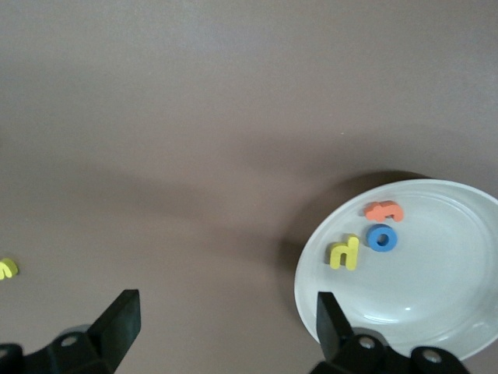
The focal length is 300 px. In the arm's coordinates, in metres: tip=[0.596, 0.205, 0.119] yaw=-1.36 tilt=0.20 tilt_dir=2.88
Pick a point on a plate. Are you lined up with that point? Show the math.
Plate: pixel (428, 291)
Where the gripper would land: (250, 213)
Gap right in the picture ≈ 0.170 m
Gap up in the picture ≈ -0.074 m
Picture right, in the arm's axes = (cos(yaw), sin(yaw)) = (cos(-1.36), sin(-1.36)) = (0.209, -0.978)
Picture up, in the arm's axes = (-sin(yaw), cos(yaw)) = (0.978, 0.209)
Move = gap right × picture right + gap up × picture up = 0.170 × (0.209, -0.978) + (-0.074) × (0.978, 0.209) = (-0.037, -0.182) m
New position = tip + move = (0.596, 0.205) + (-0.037, -0.182) = (0.559, 0.023) m
Distance to move = √((-0.037)² + (-0.182)²) = 0.186 m
Lined up (within 0.02 m)? 0.186 ≥ 0.02, so no
